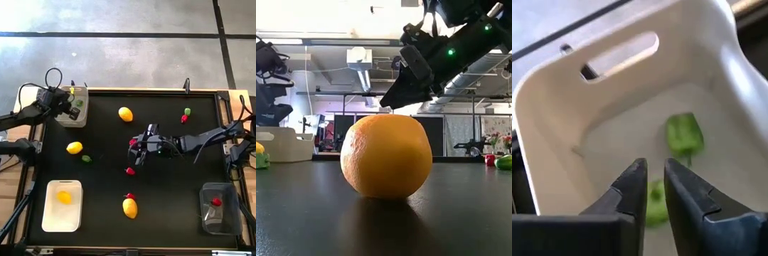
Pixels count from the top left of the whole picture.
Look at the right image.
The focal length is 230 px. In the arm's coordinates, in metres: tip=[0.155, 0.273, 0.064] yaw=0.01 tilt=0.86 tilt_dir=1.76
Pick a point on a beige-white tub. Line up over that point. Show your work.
Beige-white tub: pixel (762, 107)
Spot straight below the gripper: (669, 198)
Gap right in the picture ≈ 0.064 m
Gap up in the picture ≈ 0.045 m
Picture right, in the arm's axes = (cos(yaw), sin(yaw)) = (cos(0.01), sin(0.01)) = (1.000, 0.010)
Picture up, in the arm's axes = (-sin(yaw), cos(yaw)) = (-0.010, 1.000)
Move = gap right × picture right + gap up × picture up = 0.064 × (1.000, 0.010) + 0.045 × (-0.010, 1.000) = (0.064, 0.046) m
Goal = tip + move = (0.155, 0.273) + (0.064, 0.046) = (0.219, 0.319) m
Length of the move = √(0.064² + 0.046²) = 0.079 m
Lined up before the move (within 0.02 m)? 0.079 ≥ 0.02, so no
